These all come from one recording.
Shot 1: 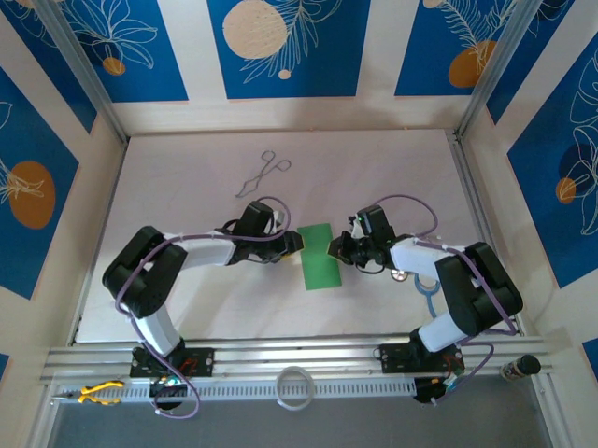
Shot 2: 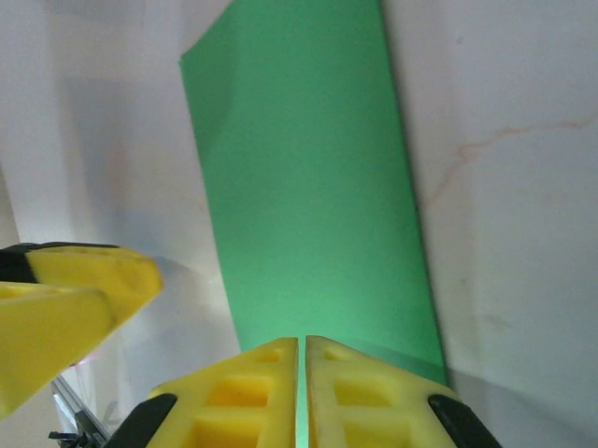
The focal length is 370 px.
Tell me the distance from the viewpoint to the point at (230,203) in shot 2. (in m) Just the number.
0.151

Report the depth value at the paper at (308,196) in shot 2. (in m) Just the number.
0.119

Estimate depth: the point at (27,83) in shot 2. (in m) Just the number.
0.347

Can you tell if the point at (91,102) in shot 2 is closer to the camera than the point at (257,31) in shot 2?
No.

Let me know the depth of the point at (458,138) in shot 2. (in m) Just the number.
0.083

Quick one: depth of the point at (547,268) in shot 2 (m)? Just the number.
0.076

